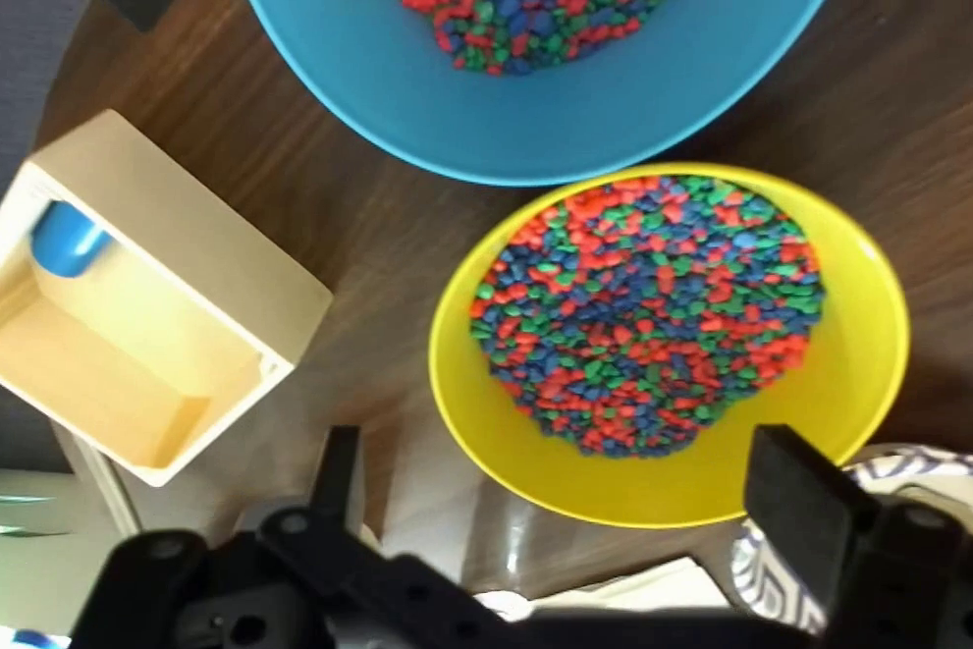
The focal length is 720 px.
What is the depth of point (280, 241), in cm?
36.0
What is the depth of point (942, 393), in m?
0.343
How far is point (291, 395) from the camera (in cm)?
42.5
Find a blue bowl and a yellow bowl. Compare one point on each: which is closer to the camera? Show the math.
Blue bowl: pixel (551, 126), depth: about 25.5 cm
Yellow bowl: pixel (674, 492), depth: about 34.0 cm
Compare the depths: 25.5 < 34.0
Answer: blue bowl
